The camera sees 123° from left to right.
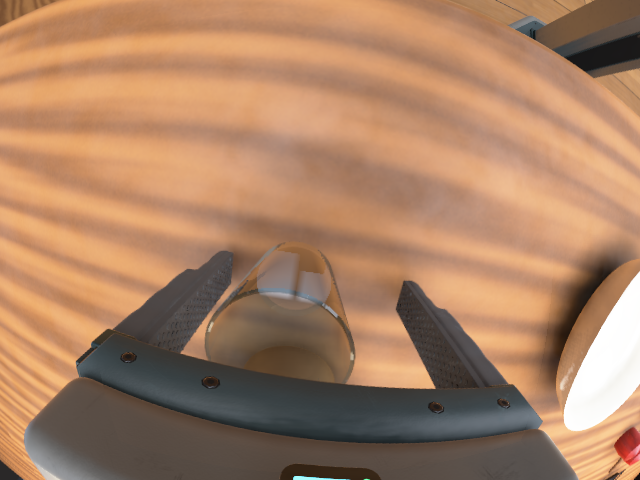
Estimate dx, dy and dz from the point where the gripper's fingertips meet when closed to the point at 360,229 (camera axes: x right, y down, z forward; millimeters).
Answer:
(31, -37, 6)

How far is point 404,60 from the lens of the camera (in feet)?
0.601

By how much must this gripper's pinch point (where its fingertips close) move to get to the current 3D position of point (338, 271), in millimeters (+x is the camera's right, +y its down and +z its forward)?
(16, -7, 13)

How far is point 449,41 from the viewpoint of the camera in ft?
0.584

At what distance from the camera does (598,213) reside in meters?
0.209

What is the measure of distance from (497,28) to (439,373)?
26.1cm

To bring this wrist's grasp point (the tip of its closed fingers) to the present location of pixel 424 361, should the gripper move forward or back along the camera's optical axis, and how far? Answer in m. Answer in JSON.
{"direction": "back", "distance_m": 0.062}

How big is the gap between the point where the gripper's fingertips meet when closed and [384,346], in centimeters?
8.7

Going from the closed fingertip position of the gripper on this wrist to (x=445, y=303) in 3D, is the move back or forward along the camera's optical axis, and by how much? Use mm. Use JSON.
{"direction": "forward", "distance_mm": 20}

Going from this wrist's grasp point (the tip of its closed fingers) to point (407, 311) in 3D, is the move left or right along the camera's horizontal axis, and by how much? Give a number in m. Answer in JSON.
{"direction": "right", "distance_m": 0.059}

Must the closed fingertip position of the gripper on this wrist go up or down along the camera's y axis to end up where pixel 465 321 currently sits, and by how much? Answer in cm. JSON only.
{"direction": "down", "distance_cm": 4.1}

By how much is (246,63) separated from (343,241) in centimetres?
14.9

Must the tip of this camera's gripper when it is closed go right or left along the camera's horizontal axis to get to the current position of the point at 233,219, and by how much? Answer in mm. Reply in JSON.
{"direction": "left", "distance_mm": 61}

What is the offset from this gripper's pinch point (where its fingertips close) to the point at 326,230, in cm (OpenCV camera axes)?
(0.7, -3.7, 0.6)

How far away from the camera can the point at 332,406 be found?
2.53 inches

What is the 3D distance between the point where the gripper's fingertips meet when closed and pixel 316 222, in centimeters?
4.3

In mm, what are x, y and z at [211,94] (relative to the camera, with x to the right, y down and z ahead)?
(-79, -106, 188)

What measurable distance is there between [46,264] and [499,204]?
43.5 centimetres

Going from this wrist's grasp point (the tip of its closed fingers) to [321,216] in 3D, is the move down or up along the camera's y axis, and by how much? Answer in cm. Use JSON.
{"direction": "up", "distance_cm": 4.6}

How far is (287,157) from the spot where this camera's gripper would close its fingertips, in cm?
9.0
